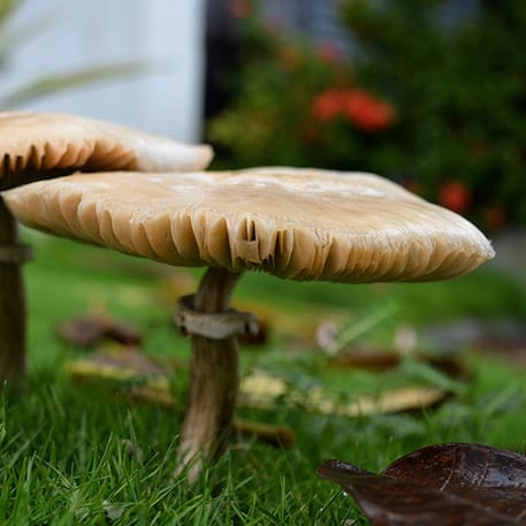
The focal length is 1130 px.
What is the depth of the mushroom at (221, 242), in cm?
26.3
